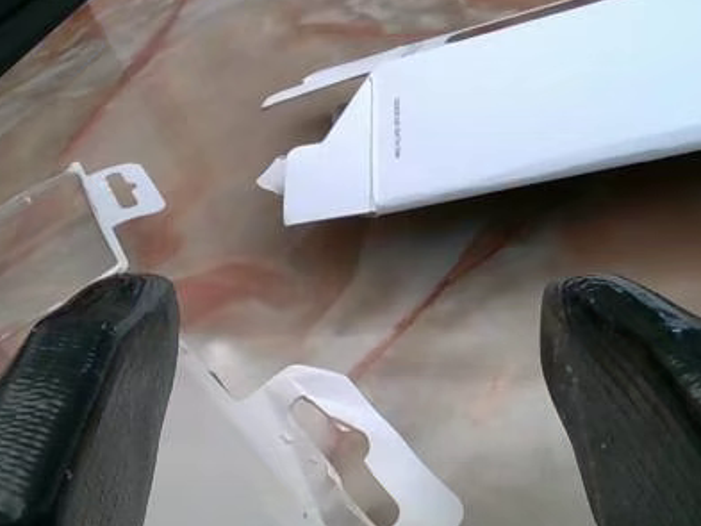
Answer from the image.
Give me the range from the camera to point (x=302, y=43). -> 35.5 centimetres
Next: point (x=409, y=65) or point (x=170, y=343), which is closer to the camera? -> Point (x=170, y=343)
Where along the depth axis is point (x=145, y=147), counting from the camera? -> 32.4 centimetres
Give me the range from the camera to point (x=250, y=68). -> 35.3 centimetres
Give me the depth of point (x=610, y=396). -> 8.4 centimetres
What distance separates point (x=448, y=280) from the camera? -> 19.1 centimetres
